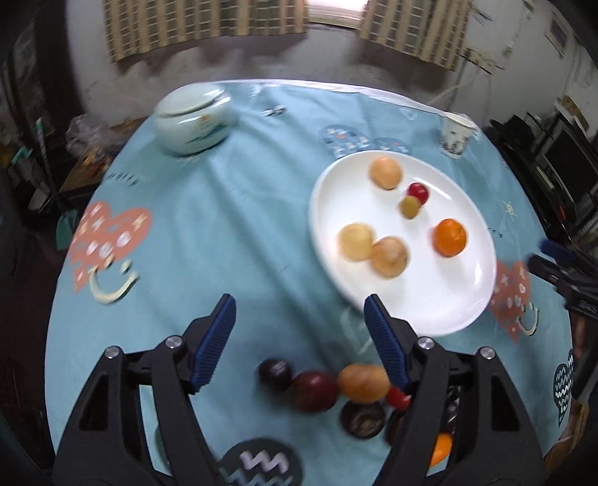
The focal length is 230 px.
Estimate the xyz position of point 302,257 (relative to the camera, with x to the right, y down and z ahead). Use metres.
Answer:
(0.004, 0.021, 0.236)

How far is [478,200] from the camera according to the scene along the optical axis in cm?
31.4

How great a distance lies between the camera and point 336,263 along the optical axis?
0.716ft

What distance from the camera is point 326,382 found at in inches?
5.98

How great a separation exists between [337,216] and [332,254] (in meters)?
0.05

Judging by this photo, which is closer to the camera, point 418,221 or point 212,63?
point 418,221

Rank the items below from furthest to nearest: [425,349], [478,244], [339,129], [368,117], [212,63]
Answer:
[212,63], [368,117], [339,129], [478,244], [425,349]

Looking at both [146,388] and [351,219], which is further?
[351,219]

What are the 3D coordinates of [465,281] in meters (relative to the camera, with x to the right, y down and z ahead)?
(0.206, 0.055, 0.227)

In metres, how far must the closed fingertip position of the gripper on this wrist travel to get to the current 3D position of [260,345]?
0.09

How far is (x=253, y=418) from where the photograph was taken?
0.15 metres

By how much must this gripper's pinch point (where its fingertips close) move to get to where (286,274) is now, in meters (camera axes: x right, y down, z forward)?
(-0.012, 0.001, 0.087)

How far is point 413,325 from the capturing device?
0.619ft

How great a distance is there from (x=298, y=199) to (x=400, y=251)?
0.442 feet

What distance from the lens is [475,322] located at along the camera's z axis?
204mm

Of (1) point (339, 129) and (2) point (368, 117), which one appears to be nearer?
(1) point (339, 129)

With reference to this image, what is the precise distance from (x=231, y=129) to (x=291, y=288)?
0.29 metres

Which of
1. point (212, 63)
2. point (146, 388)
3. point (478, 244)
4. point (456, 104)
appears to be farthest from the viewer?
point (456, 104)

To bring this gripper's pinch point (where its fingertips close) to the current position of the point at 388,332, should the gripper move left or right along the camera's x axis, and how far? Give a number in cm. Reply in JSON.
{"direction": "right", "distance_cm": 3.7}

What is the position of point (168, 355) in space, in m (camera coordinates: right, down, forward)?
(-0.045, 0.041, 0.063)

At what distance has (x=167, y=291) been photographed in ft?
0.66

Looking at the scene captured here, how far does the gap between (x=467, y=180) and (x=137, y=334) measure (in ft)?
1.79

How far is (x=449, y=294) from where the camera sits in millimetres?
219

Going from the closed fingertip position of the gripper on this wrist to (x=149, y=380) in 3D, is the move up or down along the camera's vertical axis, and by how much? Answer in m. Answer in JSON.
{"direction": "down", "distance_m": 0.017}

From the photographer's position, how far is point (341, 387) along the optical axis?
0.497 feet

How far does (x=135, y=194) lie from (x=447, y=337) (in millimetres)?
431

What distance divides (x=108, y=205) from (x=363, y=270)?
34.7 cm
